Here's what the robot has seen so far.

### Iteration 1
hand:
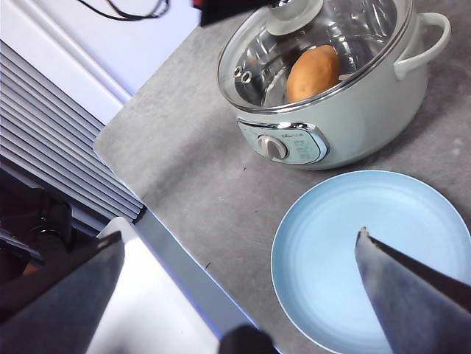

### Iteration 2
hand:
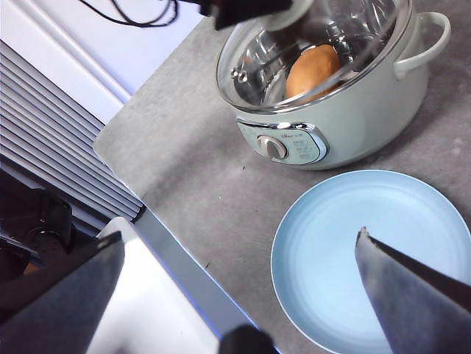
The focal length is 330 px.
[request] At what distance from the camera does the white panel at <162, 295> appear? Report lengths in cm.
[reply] 47.6 centimeters
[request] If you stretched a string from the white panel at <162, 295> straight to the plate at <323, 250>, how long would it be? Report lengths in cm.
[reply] 24.2 centimeters
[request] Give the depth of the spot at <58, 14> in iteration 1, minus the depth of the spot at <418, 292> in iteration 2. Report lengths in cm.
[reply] 111.4 centimeters
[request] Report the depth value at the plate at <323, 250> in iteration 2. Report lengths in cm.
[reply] 38.4 centimeters
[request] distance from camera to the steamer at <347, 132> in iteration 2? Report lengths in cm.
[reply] 36.5 centimeters
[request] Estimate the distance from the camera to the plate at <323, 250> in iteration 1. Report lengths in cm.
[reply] 38.4 centimeters
